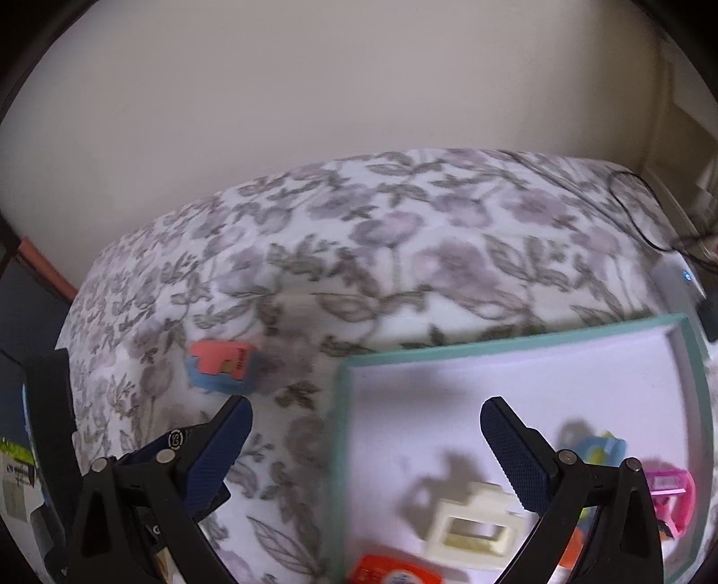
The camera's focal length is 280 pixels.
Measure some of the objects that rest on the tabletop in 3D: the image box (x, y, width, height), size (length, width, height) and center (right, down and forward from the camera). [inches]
1. blue and red toy: [185, 340, 74, 55]; [3.0, 1.6, 0.8]; [-4.5, 2.4, 8.0] in

